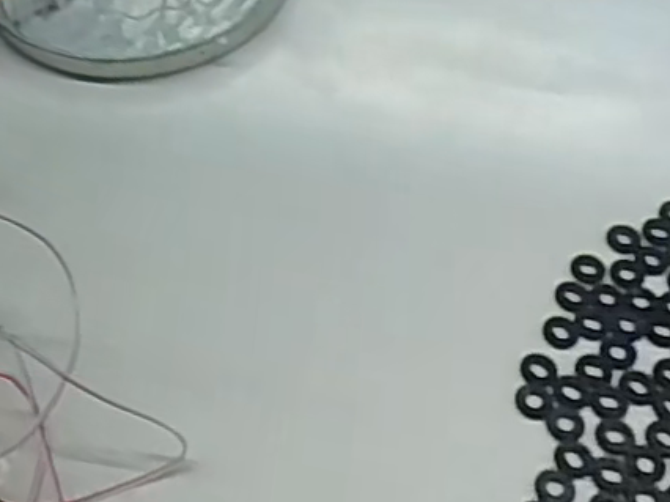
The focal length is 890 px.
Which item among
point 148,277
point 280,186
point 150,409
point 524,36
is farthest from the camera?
point 524,36

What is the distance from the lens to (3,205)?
28.6 centimetres

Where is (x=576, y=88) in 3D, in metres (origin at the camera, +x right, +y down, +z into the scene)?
(0.088, -0.059, 0.328)

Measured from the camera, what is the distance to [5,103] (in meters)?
0.318

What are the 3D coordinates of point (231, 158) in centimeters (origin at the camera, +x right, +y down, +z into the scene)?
(-3.7, -3.3, 31.6)

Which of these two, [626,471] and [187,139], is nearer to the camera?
[626,471]

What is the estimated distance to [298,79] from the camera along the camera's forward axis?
1.096 ft

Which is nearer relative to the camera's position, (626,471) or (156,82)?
(626,471)

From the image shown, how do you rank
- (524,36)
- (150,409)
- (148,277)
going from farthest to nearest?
(524,36) > (148,277) > (150,409)

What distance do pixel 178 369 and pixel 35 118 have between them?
0.117m

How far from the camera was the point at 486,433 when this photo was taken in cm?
25.5

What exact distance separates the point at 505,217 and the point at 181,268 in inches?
4.22

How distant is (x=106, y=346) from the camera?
0.257 metres

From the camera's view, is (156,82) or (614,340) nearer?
(614,340)

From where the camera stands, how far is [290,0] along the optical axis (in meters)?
0.353

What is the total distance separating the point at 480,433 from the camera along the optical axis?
0.254 metres

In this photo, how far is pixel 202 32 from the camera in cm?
34.9

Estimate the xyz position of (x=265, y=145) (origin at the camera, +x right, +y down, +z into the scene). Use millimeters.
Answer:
(-25, -38, 320)

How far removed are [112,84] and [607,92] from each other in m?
0.183

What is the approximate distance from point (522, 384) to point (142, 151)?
0.498ft

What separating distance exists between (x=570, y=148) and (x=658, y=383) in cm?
8.9

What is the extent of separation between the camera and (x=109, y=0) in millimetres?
356
